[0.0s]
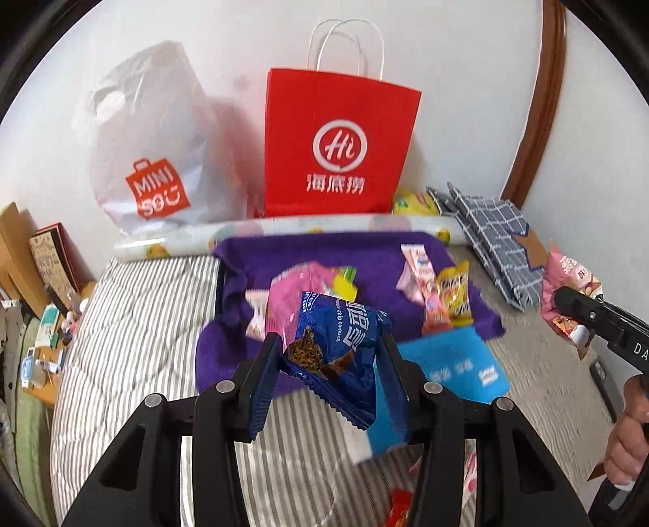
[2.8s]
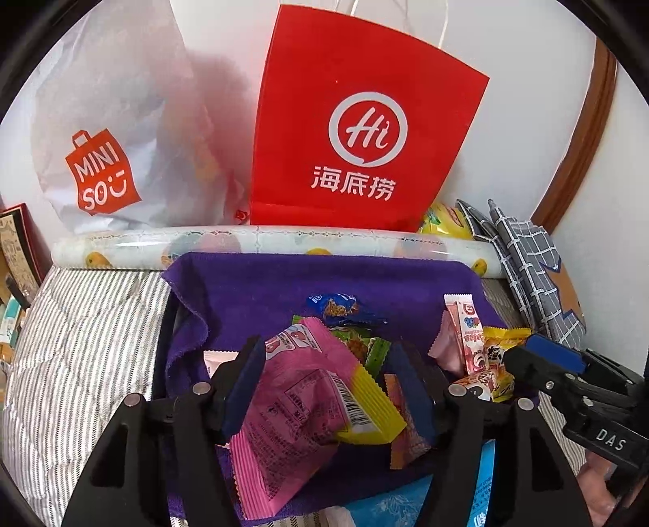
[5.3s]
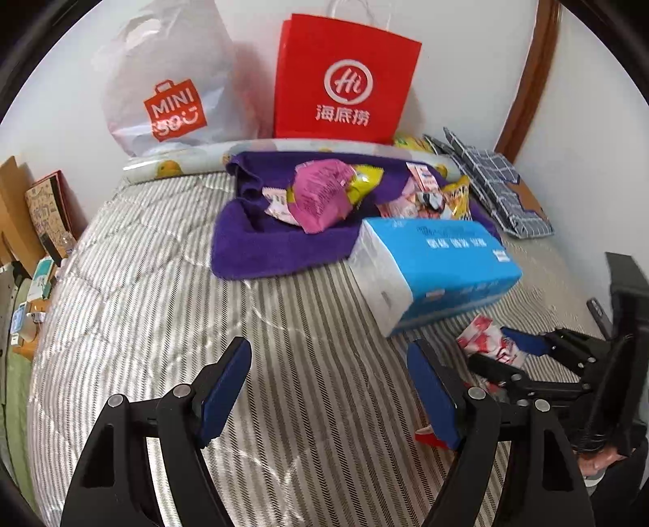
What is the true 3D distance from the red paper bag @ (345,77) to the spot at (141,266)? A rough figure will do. It comes to 41 cm.
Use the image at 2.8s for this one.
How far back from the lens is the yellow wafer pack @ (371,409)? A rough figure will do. 11 cm, roughly.
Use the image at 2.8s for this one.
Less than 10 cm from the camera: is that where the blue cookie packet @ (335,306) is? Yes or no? no
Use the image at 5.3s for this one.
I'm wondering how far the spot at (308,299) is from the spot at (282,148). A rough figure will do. They're about 25 cm apart.
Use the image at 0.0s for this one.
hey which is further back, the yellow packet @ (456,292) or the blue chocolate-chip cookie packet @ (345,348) It's the yellow packet.
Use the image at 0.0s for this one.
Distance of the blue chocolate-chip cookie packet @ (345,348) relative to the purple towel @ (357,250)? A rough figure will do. Looks like 30 cm.
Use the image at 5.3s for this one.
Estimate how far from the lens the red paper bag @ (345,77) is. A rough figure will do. It's roughly 32 cm from the lens.
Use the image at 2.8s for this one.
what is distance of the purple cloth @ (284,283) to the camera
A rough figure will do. It's roughly 24 cm from the lens.
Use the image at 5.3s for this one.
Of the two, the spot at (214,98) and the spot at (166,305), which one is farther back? The spot at (214,98) is further away.
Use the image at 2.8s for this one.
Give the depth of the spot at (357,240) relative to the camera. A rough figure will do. Maybe 26 cm.
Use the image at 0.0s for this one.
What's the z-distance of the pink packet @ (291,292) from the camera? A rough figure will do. That's 22 cm.
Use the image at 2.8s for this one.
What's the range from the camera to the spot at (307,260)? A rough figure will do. I'd say 24 cm.
